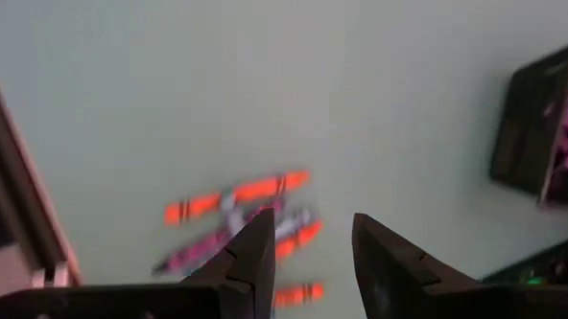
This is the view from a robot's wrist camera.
### What distance along the pointing axis separates the jaws from the black tray at pixel (537, 125)?
A. 11 cm
B. 17 cm
A

### Lateral shift needed to align the end effector with the black tray at pixel (537, 125)?
A. left by 16 cm
B. right by 16 cm
B

